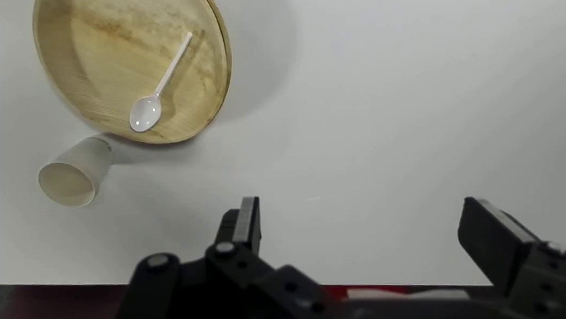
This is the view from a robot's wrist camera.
viewer distance to the white spoon at [160, 88]:
20.1in
measured depth of the tan plate at [107, 51]:
19.8in
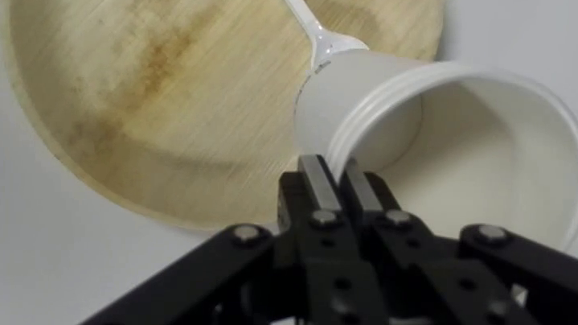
viewer distance to pixel [213, 284]:
4.1in
measured depth of the plate at [148, 39]:
12.8in
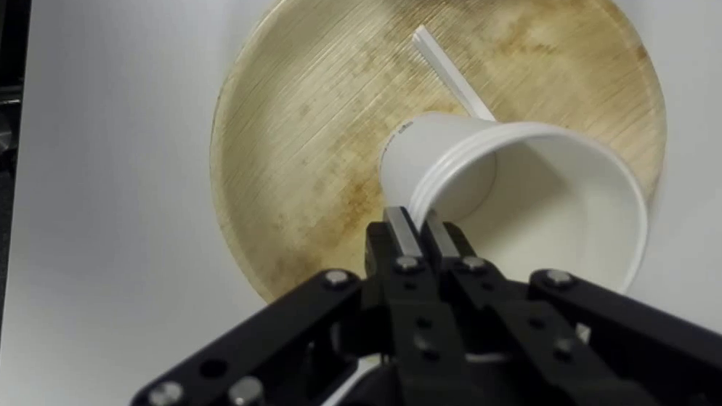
viewer distance to pixel [391, 40]:
11.1in
measured depth of the plate at [291, 138]:
11.8in
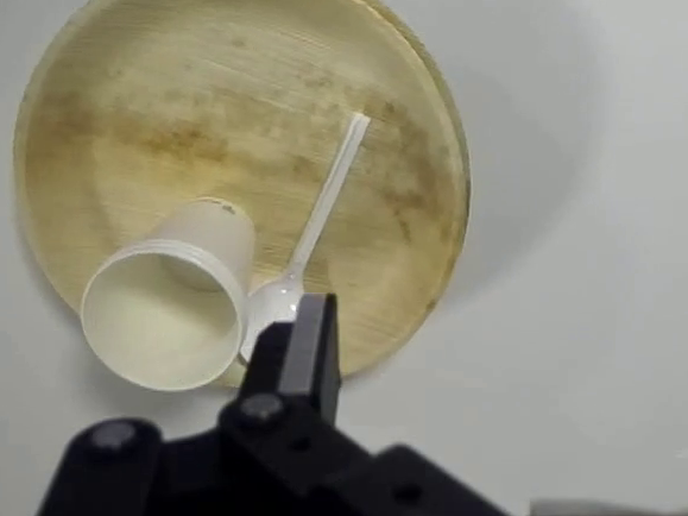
viewer distance to the white spoon at [330, 202]:
18.2in
measured depth of the cup at [168, 308]:
18.7in
